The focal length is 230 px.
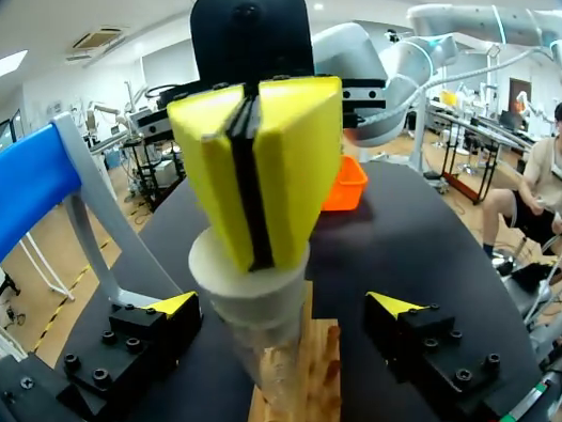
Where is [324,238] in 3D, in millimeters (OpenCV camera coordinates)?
(72, 46, 371)

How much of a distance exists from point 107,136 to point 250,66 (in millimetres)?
5393

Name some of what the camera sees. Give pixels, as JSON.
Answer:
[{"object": "test tube", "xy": [282, 379]}, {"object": "stopper", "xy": [247, 288]}]

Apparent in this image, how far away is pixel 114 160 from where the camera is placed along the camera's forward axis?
3727 mm

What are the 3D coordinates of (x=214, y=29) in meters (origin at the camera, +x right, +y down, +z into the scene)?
(-0.039, -0.106, 0.096)

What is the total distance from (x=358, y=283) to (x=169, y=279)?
239mm

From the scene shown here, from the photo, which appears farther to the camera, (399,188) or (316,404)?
(399,188)

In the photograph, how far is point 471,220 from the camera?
147.9 centimetres

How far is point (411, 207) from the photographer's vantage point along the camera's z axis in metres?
0.424

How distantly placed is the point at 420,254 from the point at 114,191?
11.653ft

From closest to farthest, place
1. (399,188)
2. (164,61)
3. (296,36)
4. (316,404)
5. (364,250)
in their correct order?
(296,36)
(316,404)
(364,250)
(399,188)
(164,61)

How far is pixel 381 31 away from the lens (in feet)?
11.593

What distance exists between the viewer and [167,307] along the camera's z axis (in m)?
0.082

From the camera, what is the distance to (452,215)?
389 mm

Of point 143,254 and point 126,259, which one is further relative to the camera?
point 126,259

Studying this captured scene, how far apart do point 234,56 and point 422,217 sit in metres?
0.437

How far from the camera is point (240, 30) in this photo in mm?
97

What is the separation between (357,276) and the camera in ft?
0.974
